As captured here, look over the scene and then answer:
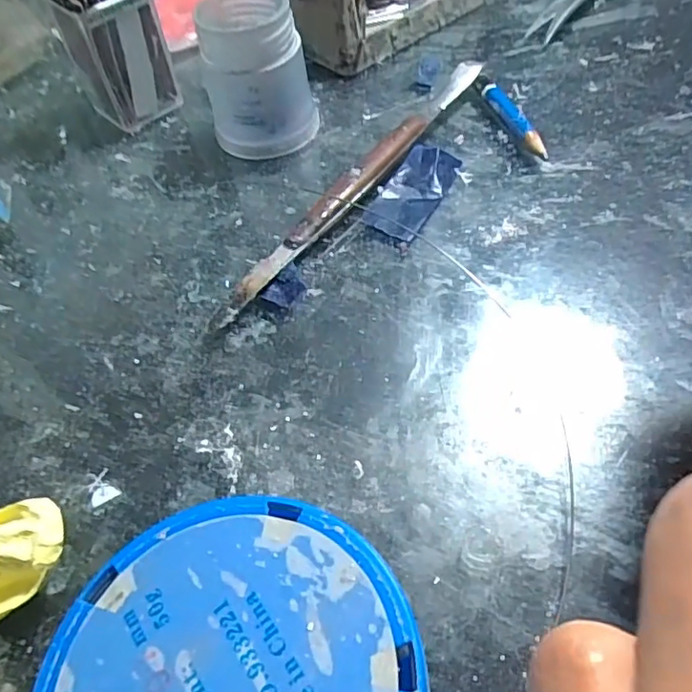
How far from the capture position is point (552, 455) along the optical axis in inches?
6.38

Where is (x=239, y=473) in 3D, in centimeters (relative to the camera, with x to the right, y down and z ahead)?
(-2.9, 3.5, 16.5)

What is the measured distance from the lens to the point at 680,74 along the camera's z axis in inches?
10.29

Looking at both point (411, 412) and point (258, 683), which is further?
point (411, 412)

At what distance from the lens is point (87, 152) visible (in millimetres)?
268

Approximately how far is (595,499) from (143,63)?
0.25 meters

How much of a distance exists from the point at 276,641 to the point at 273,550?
2.0 cm

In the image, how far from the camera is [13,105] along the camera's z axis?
11.73 inches

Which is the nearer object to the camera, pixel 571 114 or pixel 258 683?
pixel 258 683

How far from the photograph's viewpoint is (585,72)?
0.887 feet

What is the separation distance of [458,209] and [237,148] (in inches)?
3.85

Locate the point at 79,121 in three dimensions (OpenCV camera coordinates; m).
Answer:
(-0.124, -0.105, 0.284)

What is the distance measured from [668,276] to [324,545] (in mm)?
145

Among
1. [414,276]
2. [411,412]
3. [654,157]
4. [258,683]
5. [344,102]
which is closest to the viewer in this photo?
[258,683]

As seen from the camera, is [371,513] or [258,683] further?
[371,513]

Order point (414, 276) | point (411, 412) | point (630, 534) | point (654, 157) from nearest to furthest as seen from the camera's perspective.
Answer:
point (630, 534)
point (411, 412)
point (414, 276)
point (654, 157)

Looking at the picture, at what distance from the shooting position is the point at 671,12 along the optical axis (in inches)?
11.62

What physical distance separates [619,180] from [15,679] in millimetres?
243

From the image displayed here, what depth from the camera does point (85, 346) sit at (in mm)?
199

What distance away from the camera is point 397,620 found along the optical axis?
122mm

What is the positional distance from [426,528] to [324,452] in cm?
3.5

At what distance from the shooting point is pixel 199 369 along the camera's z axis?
0.19 metres

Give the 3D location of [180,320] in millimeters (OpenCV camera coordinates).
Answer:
(-55, -9, 202)
